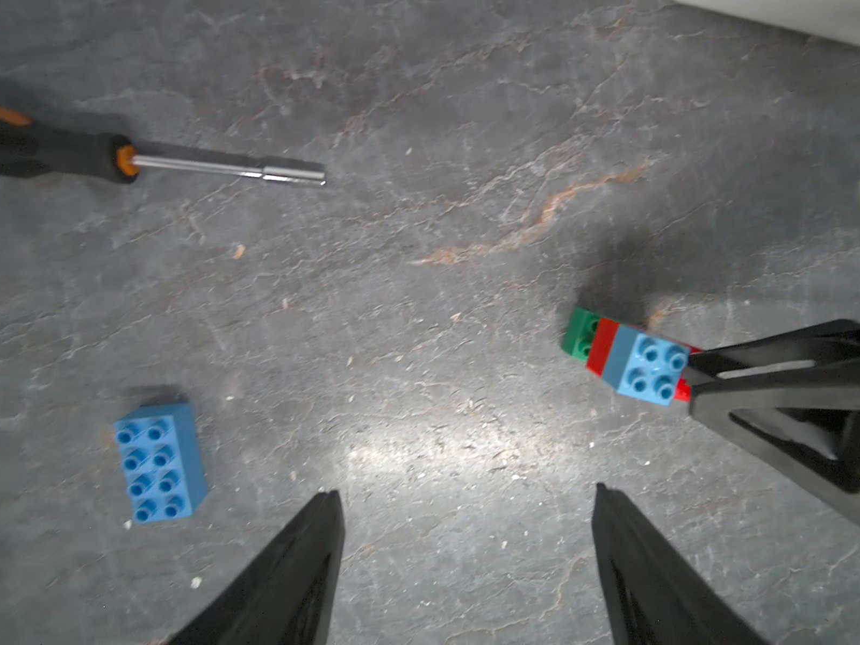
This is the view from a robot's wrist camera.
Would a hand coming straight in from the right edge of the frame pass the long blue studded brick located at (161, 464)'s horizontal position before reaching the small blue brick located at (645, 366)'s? no
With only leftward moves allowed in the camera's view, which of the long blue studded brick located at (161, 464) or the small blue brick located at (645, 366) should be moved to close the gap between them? the small blue brick
